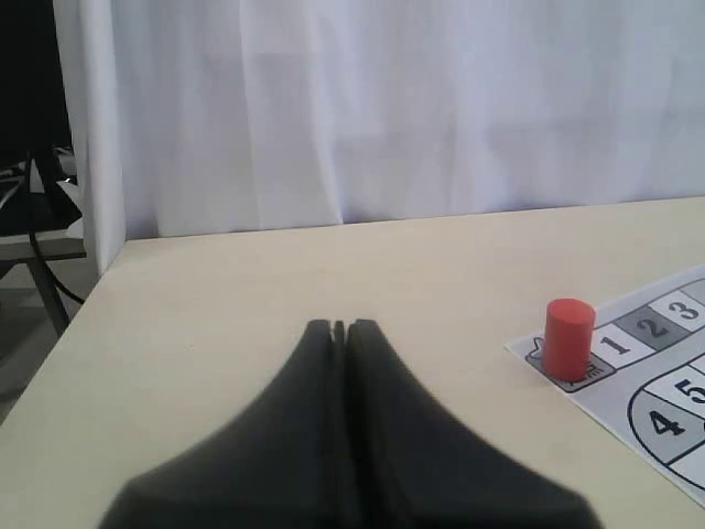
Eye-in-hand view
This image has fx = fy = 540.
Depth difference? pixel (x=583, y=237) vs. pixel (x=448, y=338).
approx. 0.156 m
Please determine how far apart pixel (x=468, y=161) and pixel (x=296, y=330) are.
approx. 0.314 m
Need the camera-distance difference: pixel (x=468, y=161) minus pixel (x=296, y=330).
approx. 0.170 m
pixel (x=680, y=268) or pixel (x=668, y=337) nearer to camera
pixel (x=668, y=337)
